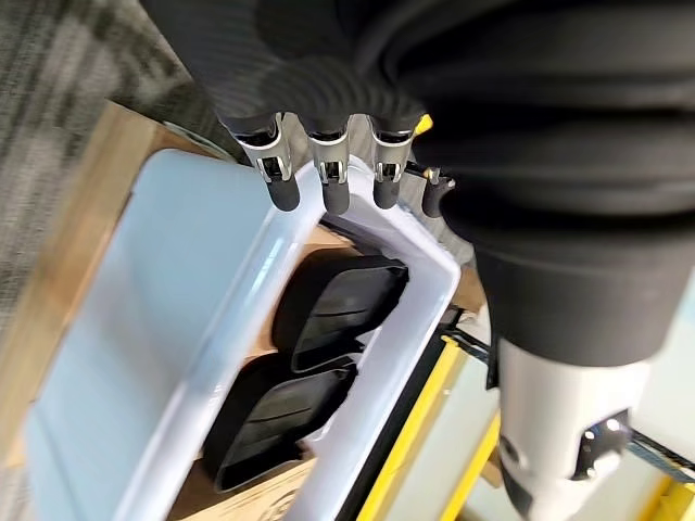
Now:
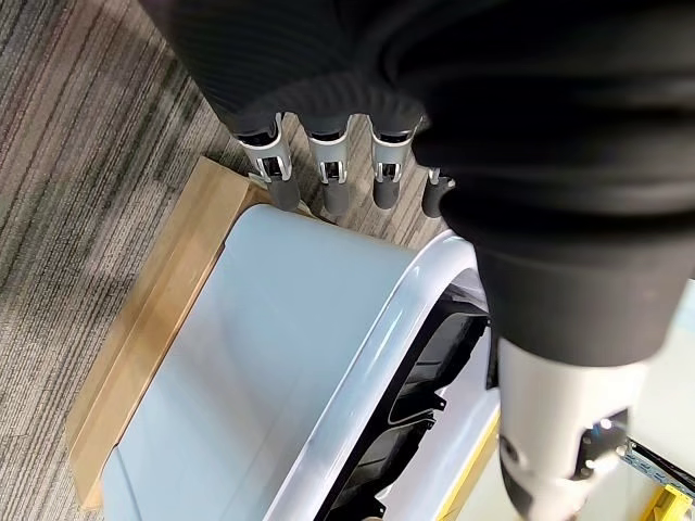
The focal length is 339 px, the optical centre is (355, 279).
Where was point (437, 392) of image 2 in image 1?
[357, 337]
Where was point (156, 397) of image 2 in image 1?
[68, 352]
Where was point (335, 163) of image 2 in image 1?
on the gripper
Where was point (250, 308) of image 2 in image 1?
[155, 252]
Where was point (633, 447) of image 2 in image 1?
hidden
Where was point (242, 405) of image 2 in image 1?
[146, 344]
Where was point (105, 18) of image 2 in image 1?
out of view
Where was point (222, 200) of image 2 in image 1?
[128, 145]
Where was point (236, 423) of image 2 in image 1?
[140, 362]
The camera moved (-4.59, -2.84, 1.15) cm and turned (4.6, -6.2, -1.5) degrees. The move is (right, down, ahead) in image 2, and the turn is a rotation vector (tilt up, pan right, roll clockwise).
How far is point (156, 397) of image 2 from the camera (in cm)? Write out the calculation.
Match in image 1: (68, 352)
Lens distortion: small
Corrected for the turn = (68, 352) rotated by (-4.6, 6.2, 1.5) degrees = (119, 367)
Shift in x = 119 - 156 = -37 px
Pixels from centre = 119 - 355 = -236 px
Depth = (focal length * move right - pixels from centre * move ahead) / shift = (339 * (-4.59) - (-236) * 1.15) / (-37) = (-1556.01 - (-271.4)) / (-37) = -1284.61 / (-37) = 34.7 cm
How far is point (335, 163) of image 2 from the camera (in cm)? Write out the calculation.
Match in image 1: it moves with the camera, so can't triangulate
Estimated depth ≈ 16.2 cm
